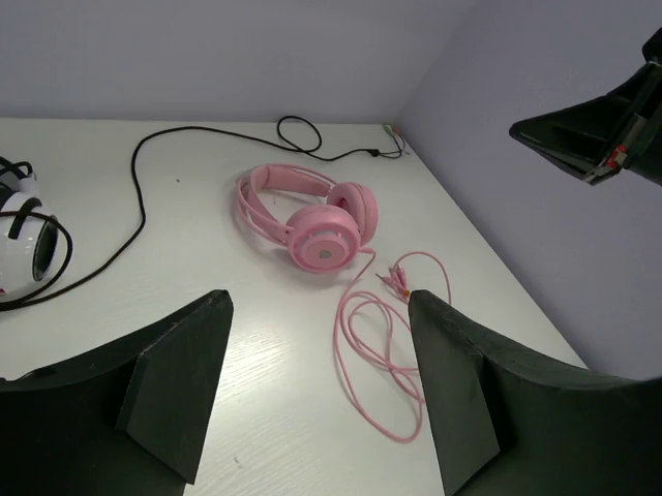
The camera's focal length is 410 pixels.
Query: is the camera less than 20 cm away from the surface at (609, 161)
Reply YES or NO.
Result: NO
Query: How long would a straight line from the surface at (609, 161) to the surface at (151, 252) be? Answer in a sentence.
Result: The segment joining the surface at (609, 161) and the surface at (151, 252) has a length of 49.1 cm.
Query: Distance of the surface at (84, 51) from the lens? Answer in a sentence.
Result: The depth of the surface at (84, 51) is 51.0 cm.
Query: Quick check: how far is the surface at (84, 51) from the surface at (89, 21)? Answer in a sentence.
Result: The real-world distance between the surface at (84, 51) and the surface at (89, 21) is approximately 4.0 cm.
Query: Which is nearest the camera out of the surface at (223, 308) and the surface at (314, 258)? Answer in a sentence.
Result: The surface at (223, 308) and the surface at (314, 258) differ in depth, and the closer of them is the surface at (223, 308).
